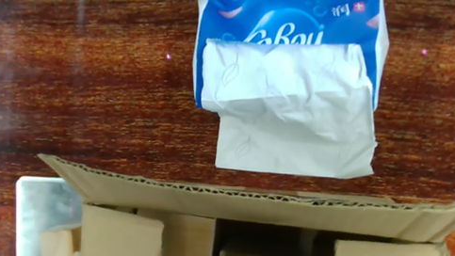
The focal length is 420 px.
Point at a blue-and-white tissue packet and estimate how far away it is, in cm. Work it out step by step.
Pixel: (290, 53)
Opposite edges: (195, 88), (377, 88)
Span in pixels = 377 - 195 = 182 px
True span ≈ 14.0 cm
Depth = focal length · true span / span in pixels = 420 · 14.0 / 182 = 32.3 cm
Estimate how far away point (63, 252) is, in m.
0.37
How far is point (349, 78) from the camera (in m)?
0.32
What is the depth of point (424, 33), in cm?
35.6
